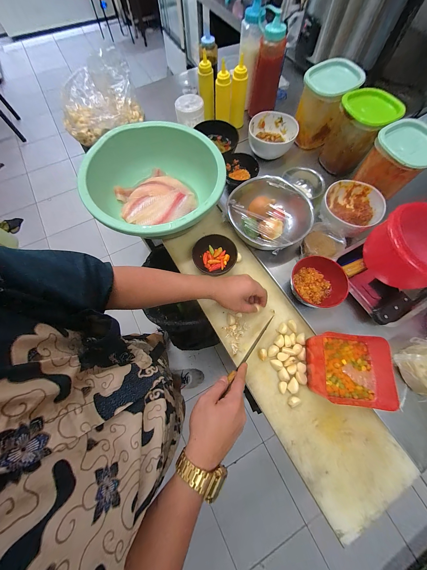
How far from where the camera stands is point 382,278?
1.527ft

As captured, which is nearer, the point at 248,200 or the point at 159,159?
the point at 248,200

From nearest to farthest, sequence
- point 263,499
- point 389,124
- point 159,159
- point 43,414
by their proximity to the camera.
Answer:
point 43,414, point 389,124, point 159,159, point 263,499

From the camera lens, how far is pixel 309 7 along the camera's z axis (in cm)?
69.8

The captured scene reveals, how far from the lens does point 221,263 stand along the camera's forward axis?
20.26 inches

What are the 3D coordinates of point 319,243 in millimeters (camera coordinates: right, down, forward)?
(281, -109, 525)

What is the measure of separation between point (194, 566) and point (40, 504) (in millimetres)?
1515

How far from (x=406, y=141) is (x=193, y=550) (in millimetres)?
1927

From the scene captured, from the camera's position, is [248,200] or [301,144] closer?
[248,200]

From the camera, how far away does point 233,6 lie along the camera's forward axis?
1138 mm

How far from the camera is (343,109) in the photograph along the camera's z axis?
529mm

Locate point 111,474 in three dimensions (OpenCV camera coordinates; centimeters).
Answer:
(-11.1, 20.6, 21.5)

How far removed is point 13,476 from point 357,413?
53.6 centimetres

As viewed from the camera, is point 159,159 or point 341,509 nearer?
point 341,509

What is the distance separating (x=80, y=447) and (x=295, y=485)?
137.8 centimetres

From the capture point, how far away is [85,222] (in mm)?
1732

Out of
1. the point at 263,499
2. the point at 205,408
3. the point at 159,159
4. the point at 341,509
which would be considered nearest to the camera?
the point at 205,408

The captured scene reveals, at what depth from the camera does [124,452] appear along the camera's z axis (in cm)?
24.3

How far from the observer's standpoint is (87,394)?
0.238m

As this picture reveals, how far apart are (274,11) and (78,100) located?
59.2 centimetres

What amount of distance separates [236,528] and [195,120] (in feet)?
6.059

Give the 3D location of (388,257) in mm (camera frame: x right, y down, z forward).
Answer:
(380, -59, 429)

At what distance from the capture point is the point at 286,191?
550mm
